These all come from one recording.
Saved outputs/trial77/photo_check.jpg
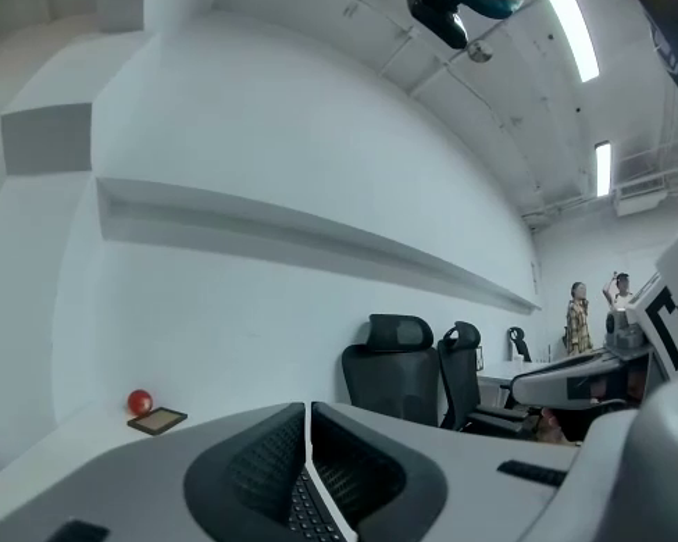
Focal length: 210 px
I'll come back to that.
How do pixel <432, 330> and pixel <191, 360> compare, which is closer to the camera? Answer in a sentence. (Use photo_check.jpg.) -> That's pixel <191, 360>.
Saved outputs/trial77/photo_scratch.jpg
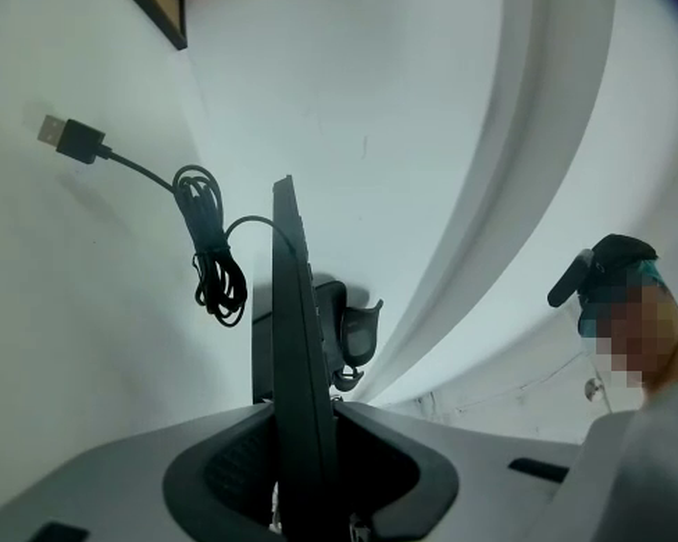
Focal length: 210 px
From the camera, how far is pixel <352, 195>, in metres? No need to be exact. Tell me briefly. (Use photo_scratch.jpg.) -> Around 0.49 m.
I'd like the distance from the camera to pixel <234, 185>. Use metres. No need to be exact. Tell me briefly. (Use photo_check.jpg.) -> Somewhere near 0.63 m.
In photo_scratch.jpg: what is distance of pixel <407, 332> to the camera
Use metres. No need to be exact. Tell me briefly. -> Approximately 1.14 m.
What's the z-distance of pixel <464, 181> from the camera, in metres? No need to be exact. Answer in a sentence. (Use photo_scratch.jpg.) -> It's roughly 0.51 m from the lens.
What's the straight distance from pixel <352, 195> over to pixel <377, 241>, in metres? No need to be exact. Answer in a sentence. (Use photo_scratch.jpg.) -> I'd say 0.17 m.
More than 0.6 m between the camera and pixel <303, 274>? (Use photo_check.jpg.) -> yes
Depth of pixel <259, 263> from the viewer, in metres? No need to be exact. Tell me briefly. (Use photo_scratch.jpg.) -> Looks like 0.60 m.
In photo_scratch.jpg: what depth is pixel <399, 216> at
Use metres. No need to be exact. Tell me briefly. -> Approximately 0.56 m.
